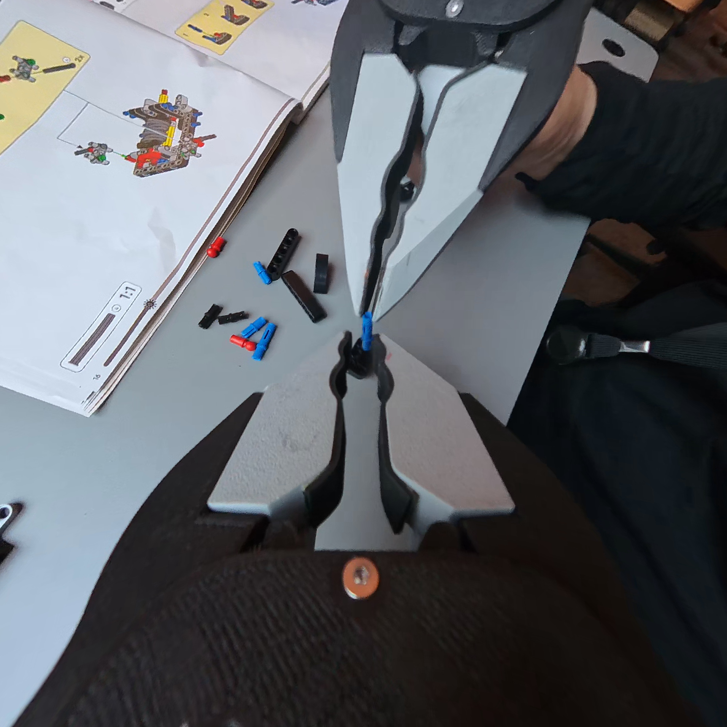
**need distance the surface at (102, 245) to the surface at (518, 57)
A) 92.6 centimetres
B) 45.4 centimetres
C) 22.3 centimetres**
C

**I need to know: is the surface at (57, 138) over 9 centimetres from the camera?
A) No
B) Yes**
B

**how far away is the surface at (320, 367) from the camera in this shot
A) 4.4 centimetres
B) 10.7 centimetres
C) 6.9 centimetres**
B

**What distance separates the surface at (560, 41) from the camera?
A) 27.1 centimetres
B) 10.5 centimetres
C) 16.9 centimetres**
B

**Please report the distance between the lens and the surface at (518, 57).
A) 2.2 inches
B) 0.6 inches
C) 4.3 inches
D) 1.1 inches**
C

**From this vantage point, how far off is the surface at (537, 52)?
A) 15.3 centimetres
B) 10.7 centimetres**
B

